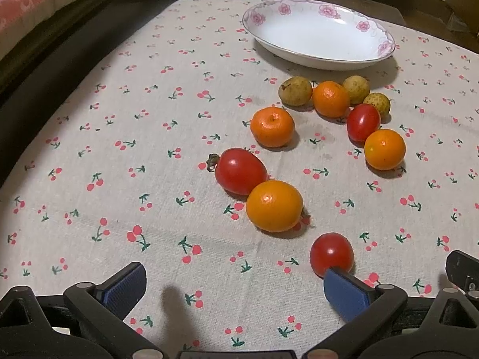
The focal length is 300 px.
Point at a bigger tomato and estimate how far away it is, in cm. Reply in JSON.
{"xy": [241, 171], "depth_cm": 19.4}
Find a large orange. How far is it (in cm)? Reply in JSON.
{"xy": [274, 204], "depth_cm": 17.7}
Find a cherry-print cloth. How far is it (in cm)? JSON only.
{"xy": [113, 185], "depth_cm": 21.8}
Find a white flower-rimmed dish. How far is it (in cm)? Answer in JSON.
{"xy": [309, 33], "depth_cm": 33.6}
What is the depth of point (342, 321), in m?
0.161
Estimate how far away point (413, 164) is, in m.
0.224
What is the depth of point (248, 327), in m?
0.163
